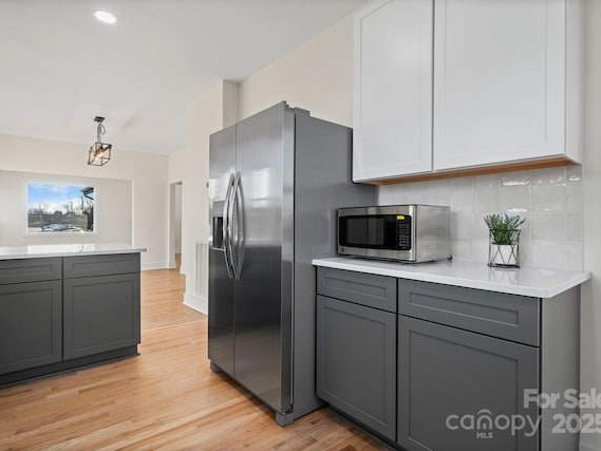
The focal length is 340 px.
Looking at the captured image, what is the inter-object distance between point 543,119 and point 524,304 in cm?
78

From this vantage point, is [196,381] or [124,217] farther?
[124,217]

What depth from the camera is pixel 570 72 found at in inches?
56.2

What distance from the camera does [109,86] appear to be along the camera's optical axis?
13.0 ft

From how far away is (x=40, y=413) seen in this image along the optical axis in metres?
2.00

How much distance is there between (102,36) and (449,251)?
10.7 feet

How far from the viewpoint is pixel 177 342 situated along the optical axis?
3.24m

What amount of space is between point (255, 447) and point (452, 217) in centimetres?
168

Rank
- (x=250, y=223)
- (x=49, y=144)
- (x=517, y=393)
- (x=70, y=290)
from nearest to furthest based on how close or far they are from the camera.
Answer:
(x=517, y=393) → (x=250, y=223) → (x=70, y=290) → (x=49, y=144)

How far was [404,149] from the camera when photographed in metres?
1.95

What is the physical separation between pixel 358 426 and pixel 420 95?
1851mm

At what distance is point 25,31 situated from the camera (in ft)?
9.30

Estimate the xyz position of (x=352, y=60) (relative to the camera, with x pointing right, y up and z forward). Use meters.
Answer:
(0.40, 1.29, 2.67)

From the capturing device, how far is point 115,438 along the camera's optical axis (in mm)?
1774

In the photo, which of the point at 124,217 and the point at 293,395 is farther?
the point at 124,217

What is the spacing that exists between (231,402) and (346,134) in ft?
6.19

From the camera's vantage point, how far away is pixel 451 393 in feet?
4.67

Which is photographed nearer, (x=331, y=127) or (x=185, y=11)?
(x=331, y=127)

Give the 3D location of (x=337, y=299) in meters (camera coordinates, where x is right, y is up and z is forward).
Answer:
(0.21, -0.42, 1.93)

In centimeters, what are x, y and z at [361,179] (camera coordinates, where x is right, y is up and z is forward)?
(39, 30, 219)

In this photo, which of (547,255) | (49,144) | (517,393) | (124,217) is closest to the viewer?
(517,393)

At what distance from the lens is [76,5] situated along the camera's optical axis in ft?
8.23

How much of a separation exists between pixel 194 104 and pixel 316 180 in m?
3.20
